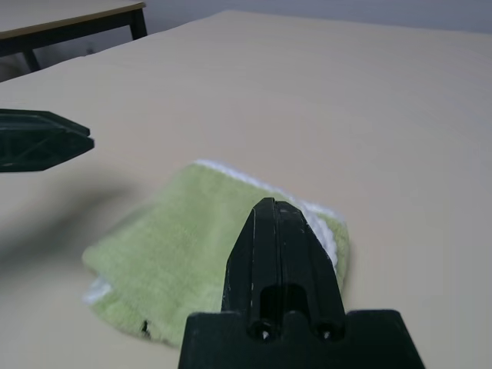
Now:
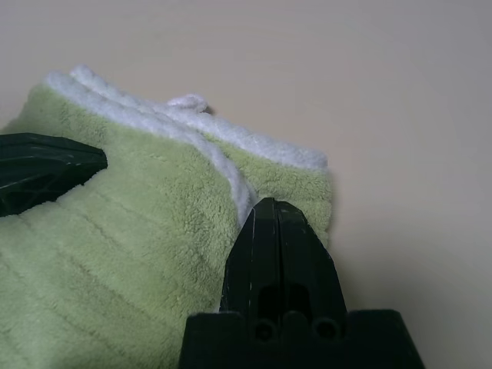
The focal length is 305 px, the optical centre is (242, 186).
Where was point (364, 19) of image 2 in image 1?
[366, 159]
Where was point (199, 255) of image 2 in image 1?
hidden
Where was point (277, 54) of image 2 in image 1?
[308, 175]
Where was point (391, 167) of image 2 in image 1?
[375, 252]
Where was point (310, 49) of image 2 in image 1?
[329, 174]
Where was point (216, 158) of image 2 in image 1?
hidden
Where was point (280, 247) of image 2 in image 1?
on the gripper
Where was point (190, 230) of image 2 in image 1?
hidden
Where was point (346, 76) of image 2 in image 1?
[351, 194]
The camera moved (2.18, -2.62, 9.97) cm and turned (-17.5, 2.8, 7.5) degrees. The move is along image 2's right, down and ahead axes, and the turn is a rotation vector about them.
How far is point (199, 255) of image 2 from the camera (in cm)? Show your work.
Same point in image 1: hidden, so can't triangulate
Estimated depth: about 10.8 cm
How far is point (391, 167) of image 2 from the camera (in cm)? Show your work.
Same point in image 1: (375, 252)
Lens distortion: small
Without the rotation = (375, 252) rotated by (17.5, -2.8, -7.5) degrees = (358, 141)
Parallax in x = 358 - 391 = -33 px
Pixels from centre = 358 - 242 = 116 px
Depth = (focal length * move right - pixels from centre * move ahead) / parallax = (305 * 2.18 - 116 * 9.97) / (-33) = (664.9 - 1156.52) / (-33) = -491.62 / (-33) = 14.9 cm
